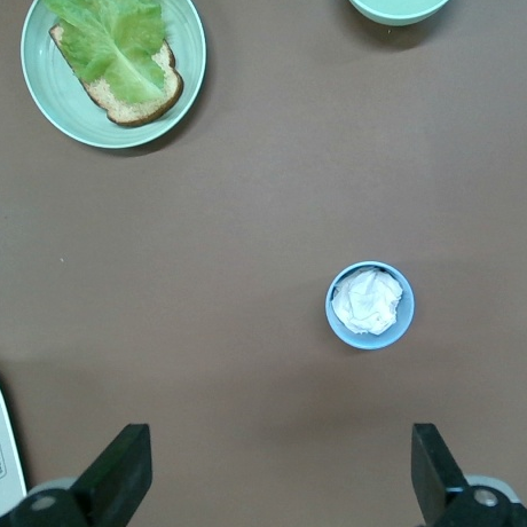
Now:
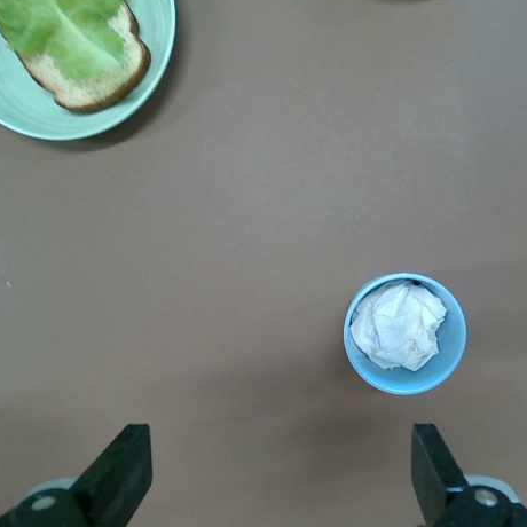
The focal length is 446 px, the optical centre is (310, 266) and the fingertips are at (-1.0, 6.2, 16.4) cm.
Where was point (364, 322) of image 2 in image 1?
[342, 298]
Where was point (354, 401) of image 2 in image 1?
[332, 363]
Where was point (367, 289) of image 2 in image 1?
[344, 271]
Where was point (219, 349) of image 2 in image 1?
[228, 318]
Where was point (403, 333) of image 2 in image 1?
[371, 307]
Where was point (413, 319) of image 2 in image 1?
[378, 296]
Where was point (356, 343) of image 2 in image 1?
[336, 313]
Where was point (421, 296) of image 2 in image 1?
[385, 279]
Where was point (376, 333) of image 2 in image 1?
[350, 306]
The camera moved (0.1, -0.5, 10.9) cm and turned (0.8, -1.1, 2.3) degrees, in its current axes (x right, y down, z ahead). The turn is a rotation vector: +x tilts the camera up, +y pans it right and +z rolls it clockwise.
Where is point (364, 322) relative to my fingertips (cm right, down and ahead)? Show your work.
Match in image 1: (342, 298)
Lens distortion: small
With the camera's turn undone = (342, 298) rotated by (-0.8, 1.1, -2.3) degrees = (352, 303)
Parallax in y = 303 - 322 = -19 px
Pixels from centre = 303 - 266 = 37 px
Depth = (focal length · move down - pixels from centre · move ahead) / parallax = (446 · (-0.5) - 37 · 10.9) / (-19) = (-223 - 403.3) / (-19) = -626.3 / (-19) = 33.0 cm
Right of the camera = (x - centre x) · depth / focal length = (364 - 310) · 33.0 / 446 = 4.0 cm
Down from the camera = (y - centre y) · depth / focal length = (322 - 266) · 33.0 / 446 = 4.1 cm
From the fingertips = (right, down, depth) - fingertips = (4.0, 4.1, 33.0) - (-1.0, 6.2, 16.4) = (5.0, -2.1, 16.6) cm
Is that point where the fingertips would close? no
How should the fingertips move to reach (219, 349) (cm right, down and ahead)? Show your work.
Match in image 1: (228, 318)
Lens distortion: small
With the camera's turn undone = (228, 318) rotated by (-0.8, 1.1, -2.3) degrees = (239, 327)
Parallax in y = 327 - 349 = -22 px
Pixels from centre = 327 - 266 = 61 px
Depth = (focal length · move down - pixels from centre · move ahead) / parallax = (446 · (-0.5) - 61 · 10.9) / (-22) = (-223 - 664.9) / (-22) = -887.9 / (-22) = 40.4 cm
Right of the camera = (x - centre x) · depth / focal length = (219 - 310) · 40.4 / 446 = -8.2 cm
Down from the camera = (y - centre y) · depth / focal length = (349 - 266) · 40.4 / 446 = 7.5 cm
From the fingertips = (right, down, depth) - fingertips = (-8.2, 7.5, 40.4) - (-1.0, 6.2, 16.4) = (-7.2, 1.3, 24.0) cm
Is that point where the fingertips would close? no
